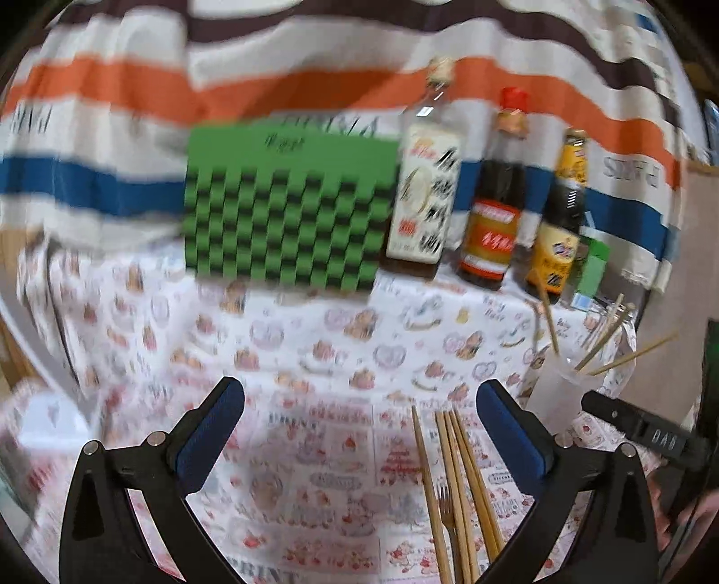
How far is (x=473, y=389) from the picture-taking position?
1.094ft

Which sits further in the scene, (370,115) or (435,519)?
(370,115)

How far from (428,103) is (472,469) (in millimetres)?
379

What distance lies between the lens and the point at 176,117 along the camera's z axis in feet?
0.662

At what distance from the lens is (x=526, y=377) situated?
33.6 cm

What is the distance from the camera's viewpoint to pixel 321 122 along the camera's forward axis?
0.987 feet

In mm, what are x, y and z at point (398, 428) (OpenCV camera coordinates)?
(45, 143, 280)

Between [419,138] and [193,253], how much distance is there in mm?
240

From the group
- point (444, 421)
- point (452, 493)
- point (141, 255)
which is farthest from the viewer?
point (444, 421)

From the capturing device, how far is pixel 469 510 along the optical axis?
0.181 m

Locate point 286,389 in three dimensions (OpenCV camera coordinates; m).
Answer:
(-0.085, 0.106, 0.307)

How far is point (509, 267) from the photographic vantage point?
1.261 feet

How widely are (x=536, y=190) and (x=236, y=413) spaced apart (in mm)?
390

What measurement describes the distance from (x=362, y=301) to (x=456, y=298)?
99mm

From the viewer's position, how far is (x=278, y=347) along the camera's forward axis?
11.09 inches

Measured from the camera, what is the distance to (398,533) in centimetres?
16.1

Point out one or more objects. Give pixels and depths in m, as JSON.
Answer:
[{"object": "loose chopsticks", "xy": [454, 485], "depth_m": 0.206}, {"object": "small fork", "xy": [446, 508], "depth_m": 0.185}, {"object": "green checkered box", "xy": [288, 207], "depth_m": 0.204}]

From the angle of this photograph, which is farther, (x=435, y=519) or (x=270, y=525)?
(x=435, y=519)
